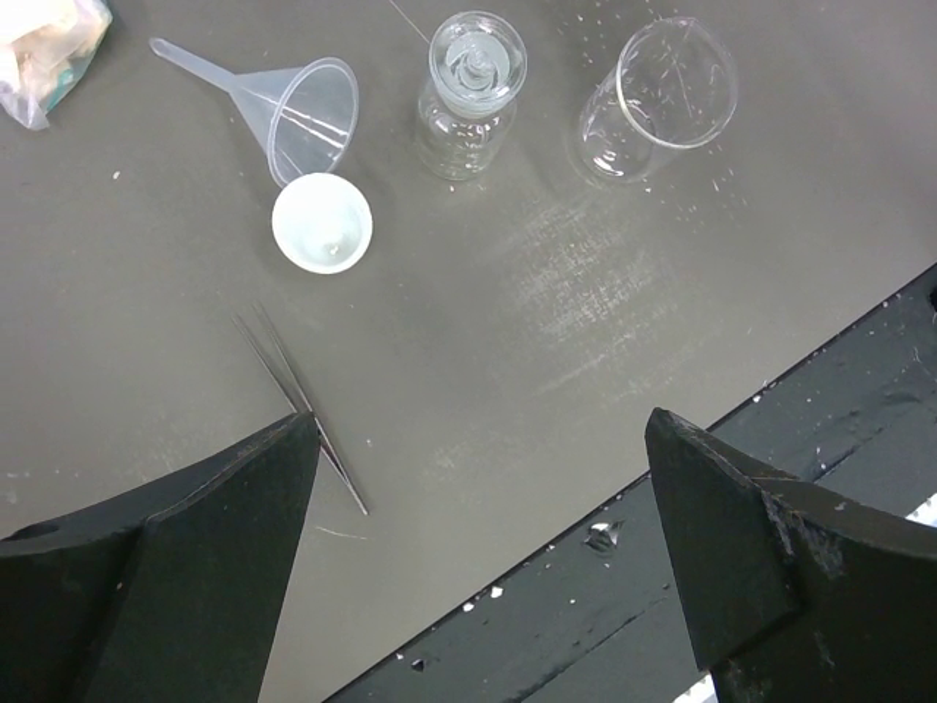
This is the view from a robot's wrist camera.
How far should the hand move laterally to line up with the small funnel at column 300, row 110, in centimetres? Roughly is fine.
9 centimetres left.

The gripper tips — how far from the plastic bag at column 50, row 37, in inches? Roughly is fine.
Approximately 11 inches.

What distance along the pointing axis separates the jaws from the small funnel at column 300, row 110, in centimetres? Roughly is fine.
Approximately 19 centimetres.

